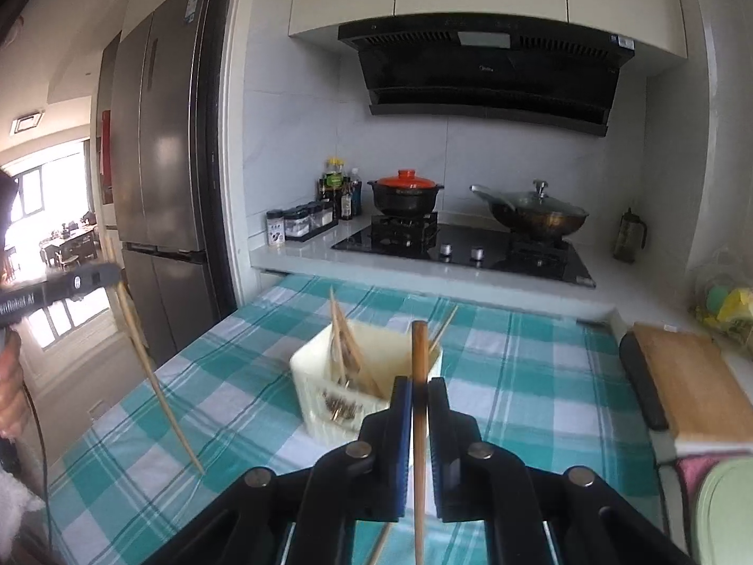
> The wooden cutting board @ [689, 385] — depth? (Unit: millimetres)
379 millimetres.
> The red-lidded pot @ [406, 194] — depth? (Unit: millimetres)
964 millimetres.
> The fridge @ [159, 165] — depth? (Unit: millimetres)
826 millimetres.
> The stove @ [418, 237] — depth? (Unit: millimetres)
1006 millimetres.
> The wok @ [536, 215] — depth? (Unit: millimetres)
823 millimetres.
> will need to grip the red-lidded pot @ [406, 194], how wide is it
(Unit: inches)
8 inches.
